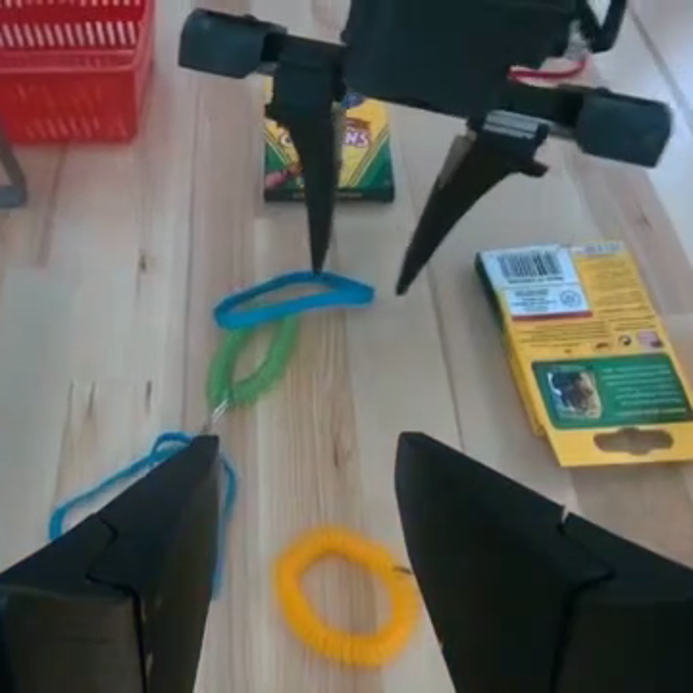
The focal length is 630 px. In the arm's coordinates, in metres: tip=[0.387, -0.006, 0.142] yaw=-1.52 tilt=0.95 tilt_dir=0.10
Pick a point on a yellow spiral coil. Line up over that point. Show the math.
Yellow spiral coil: at (355, 647)
Where the gripper would land: (314, 625)
Error right in the picture ≈ 0.015 m
Error up in the picture ≈ -0.008 m
Picture right, in the arm's axes = (cos(yaw), sin(yaw)) = (cos(-1.52), sin(-1.52)) = (0.051, -0.999)
Picture up, in the arm's axes = (-sin(yaw), cos(yaw)) = (0.999, 0.051)
Move = error right · picture right + error up · picture up = 0.015 · (0.051, -0.999) + (-0.008) · (0.999, 0.051) = (-0.007, -0.015) m
Goal = tip + move = (0.387, -0.006) + (-0.007, -0.015) = (0.380, -0.021) m
Distance to move = √((-0.007)² + (-0.015)²) = 0.017 m
Lined up to begin with (within 0.02 m)? 0.017 < 0.02, so yes
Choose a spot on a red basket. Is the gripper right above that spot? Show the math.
Red basket: at (58, 51)
Where the gripper would land: (314, 625)
Error right in the picture ≈ -0.155 m
Error up in the picture ≈ 0.363 m
Picture right, in the arm's axes = (cos(yaw), sin(yaw)) = (cos(-1.52), sin(-1.52)) = (0.051, -0.999)
Picture up, in the arm's axes = (-sin(yaw), cos(yaw)) = (0.999, 0.051)
Move = error right · picture right + error up · picture up = -0.155 · (0.051, -0.999) + 0.363 · (0.999, 0.051) = (0.355, 0.173) m
Goal = tip + move = (0.387, -0.006) + (0.355, 0.173) = (0.742, 0.167) m
Distance to move = √(0.355² + 0.173²) = 0.395 m
Lined up (within 0.02 m)? 0.395 ≥ 0.02, so no
